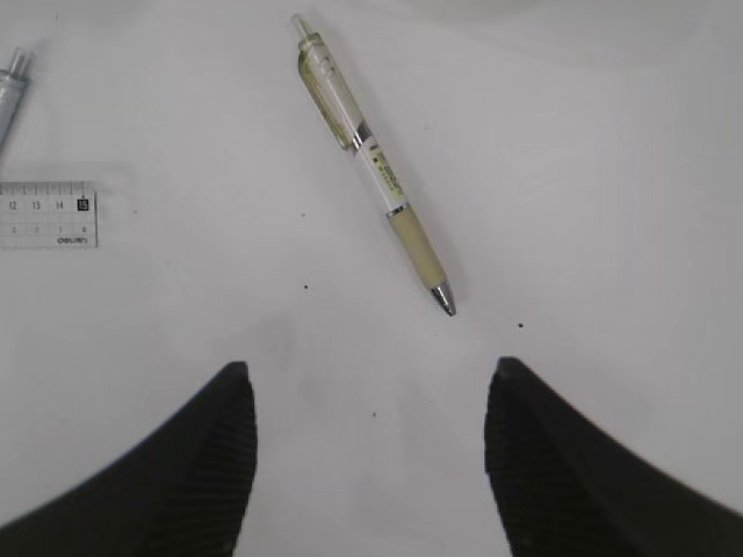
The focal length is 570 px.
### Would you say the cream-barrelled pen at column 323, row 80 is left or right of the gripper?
From what I can see, left.

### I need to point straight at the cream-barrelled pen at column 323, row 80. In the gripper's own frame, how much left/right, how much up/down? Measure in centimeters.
Move the gripper 1.7cm left and 4.1cm up.

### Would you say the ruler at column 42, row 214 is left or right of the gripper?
From what I can see, left.

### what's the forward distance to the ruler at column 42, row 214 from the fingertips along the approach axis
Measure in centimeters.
The ruler at column 42, row 214: 14.6cm.

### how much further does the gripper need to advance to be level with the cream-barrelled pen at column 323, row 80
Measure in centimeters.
Around 15.6cm forward.

